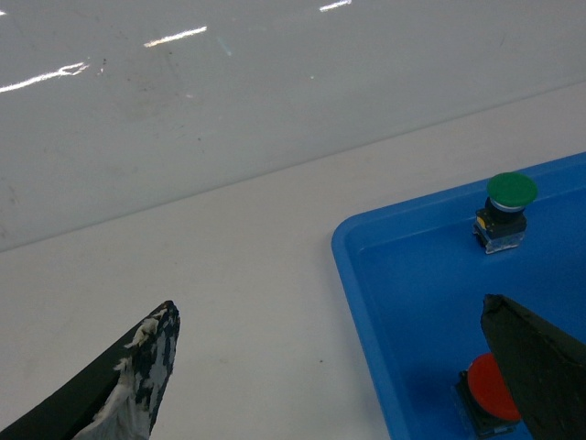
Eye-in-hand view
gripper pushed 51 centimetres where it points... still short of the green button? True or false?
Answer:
false
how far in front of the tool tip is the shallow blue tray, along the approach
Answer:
21.0 centimetres along the approach axis.
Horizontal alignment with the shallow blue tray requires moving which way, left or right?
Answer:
It's right for the shallow blue tray.
